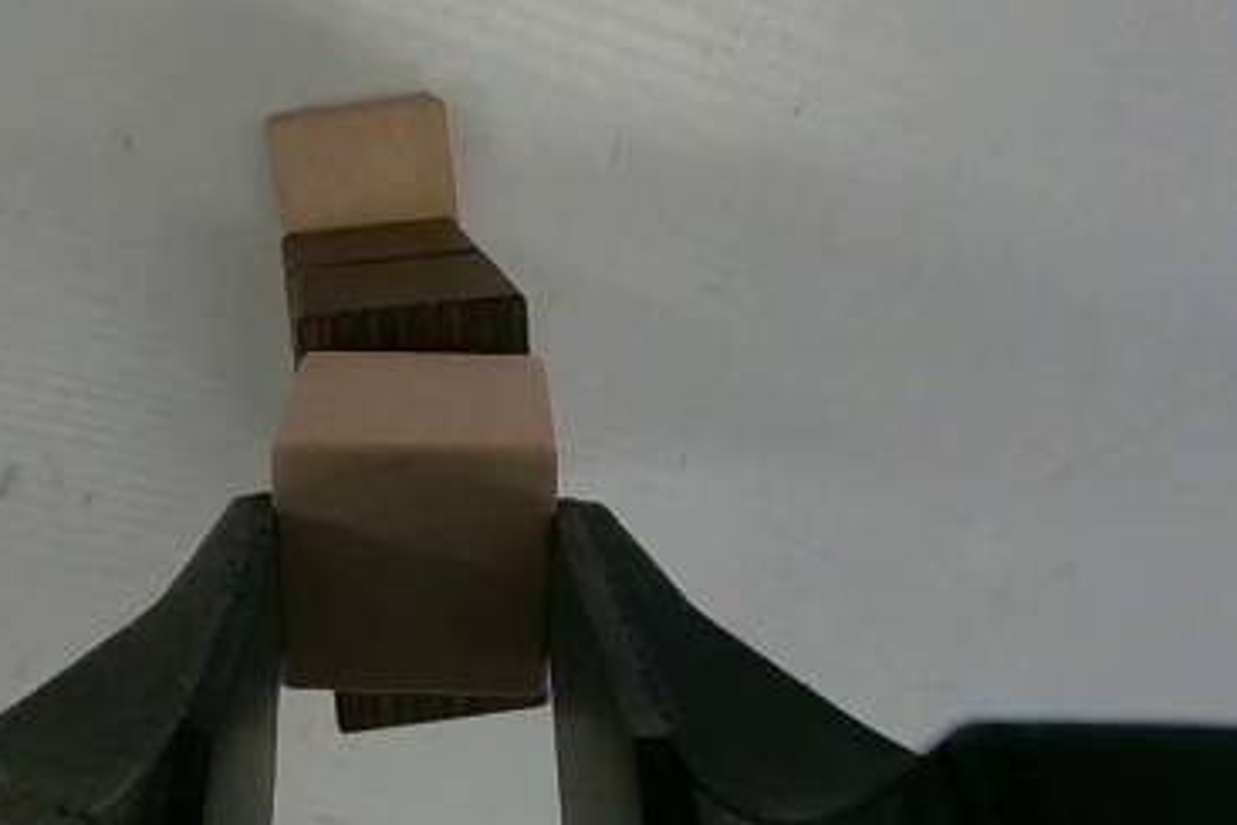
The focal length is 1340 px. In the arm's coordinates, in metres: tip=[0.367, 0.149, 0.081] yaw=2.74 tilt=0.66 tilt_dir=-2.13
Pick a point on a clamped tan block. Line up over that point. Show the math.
Clamped tan block: pixel (414, 515)
Spot straight below the gripper: (430, 498)
Gap right in the picture ≈ -0.003 m
Gap up in the picture ≈ 0.003 m
Picture right, in the arm's axes = (cos(yaw), sin(yaw)) = (cos(2.74), sin(2.74)) = (-0.920, 0.391)
Picture up, in the arm's axes = (-sin(yaw), cos(yaw)) = (-0.391, -0.920)
Move = gap right × picture right + gap up × picture up = -0.003 × (-0.920, 0.391) + 0.003 × (-0.391, -0.920) = (0.002, -0.004) m
New position = tip + move = (0.367, 0.149) + (0.002, -0.004) = (0.369, 0.145) m
Distance to move = √(0.002² + (-0.004)²) = 0.004 m
Lined up to begin with (within 0.02 m)? 0.004 < 0.02, so yes
